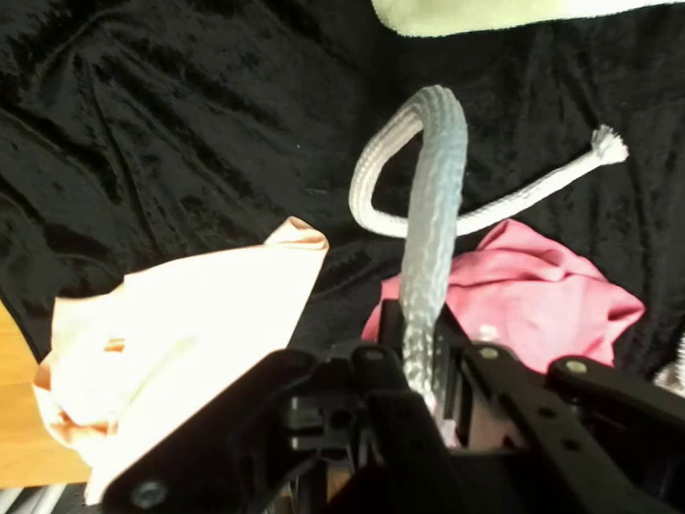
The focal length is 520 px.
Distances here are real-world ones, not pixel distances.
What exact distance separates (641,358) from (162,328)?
15.66 inches

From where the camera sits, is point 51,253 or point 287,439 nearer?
point 287,439

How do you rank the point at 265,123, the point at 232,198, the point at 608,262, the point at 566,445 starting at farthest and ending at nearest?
the point at 608,262 → the point at 232,198 → the point at 265,123 → the point at 566,445

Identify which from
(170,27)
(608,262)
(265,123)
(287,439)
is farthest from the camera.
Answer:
(608,262)

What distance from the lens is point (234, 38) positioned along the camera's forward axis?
1.038 feet

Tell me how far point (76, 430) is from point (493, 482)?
43.1cm

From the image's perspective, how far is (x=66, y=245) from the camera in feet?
1.27

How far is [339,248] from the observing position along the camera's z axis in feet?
1.28

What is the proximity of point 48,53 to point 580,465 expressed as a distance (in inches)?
14.11

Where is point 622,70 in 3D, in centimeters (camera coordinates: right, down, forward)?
(17.1, -11.4, 33.0)

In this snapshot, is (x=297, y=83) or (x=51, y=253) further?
(x=51, y=253)

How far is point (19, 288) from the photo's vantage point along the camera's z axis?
0.41 meters

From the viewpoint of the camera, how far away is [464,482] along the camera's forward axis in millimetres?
88

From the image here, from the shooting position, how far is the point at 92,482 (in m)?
0.45

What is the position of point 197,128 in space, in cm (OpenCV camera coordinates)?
(-9.7, -8.6, 34.5)

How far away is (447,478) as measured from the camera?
79mm

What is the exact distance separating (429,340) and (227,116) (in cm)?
24.4

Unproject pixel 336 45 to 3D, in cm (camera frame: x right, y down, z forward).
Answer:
(-0.4, -12.9, 31.9)

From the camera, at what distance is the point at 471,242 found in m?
0.39

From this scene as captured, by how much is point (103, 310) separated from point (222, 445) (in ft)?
1.09

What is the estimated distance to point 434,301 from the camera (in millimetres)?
152

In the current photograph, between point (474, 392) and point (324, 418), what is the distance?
0.04 metres

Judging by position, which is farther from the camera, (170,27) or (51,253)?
(51,253)
